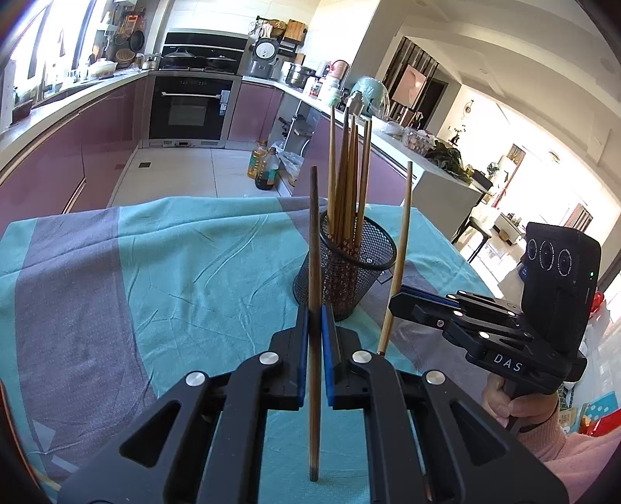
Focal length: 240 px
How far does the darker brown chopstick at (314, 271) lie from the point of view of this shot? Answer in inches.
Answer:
Its depth is about 4.9 in.
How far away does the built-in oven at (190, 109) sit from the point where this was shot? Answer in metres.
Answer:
The depth is 1.717 m.
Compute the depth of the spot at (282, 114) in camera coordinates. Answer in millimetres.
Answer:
Roughly 1844 mm.
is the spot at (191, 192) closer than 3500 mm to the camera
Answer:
yes
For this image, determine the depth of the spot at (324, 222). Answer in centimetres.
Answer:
23.9 cm from the camera.
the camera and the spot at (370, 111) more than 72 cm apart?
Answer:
yes
